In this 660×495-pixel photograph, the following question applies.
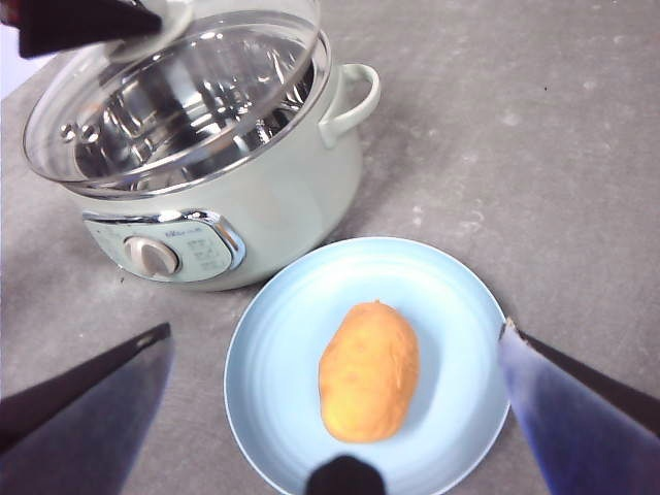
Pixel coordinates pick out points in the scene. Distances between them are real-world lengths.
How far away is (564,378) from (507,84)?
1.517 ft

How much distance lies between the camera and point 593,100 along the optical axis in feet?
1.478

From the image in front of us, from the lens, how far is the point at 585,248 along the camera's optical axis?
1.178ft

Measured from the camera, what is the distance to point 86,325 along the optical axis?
16.82 inches

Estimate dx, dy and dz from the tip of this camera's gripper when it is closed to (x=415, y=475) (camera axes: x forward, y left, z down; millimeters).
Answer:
(153, -47, 115)

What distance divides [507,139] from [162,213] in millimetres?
321

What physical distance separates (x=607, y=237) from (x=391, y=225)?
0.559ft

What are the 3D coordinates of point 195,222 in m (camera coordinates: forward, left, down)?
(0.316, 0.097, -0.016)

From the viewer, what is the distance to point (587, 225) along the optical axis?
14.60 inches

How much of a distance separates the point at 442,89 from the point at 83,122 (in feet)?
1.181

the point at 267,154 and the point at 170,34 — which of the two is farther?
the point at 170,34

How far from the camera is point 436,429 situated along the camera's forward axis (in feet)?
0.994

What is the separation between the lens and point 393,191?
0.442 m

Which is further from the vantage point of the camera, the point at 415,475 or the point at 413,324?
the point at 413,324

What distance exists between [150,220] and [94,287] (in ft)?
0.606

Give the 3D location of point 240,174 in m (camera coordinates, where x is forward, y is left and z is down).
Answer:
(0.309, 0.065, -0.047)

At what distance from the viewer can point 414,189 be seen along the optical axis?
17.24 inches

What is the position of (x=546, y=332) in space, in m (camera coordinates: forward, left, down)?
(0.328, -0.146, 0.061)

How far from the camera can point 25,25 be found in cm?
31.0

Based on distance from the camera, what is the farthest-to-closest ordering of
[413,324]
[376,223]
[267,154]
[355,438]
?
[376,223], [413,324], [267,154], [355,438]

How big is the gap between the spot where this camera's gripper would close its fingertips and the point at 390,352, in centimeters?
15.9

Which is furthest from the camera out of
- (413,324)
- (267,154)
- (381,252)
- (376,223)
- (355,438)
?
(376,223)

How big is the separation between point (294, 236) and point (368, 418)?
0.153 m

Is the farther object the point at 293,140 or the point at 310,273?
the point at 310,273

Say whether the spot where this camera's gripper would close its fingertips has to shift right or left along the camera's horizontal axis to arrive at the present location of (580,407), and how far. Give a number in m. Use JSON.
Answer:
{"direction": "right", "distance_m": 0.049}

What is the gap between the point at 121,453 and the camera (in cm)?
10.0

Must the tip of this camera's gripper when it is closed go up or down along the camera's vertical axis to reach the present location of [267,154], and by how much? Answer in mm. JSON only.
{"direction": "up", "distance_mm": 88}
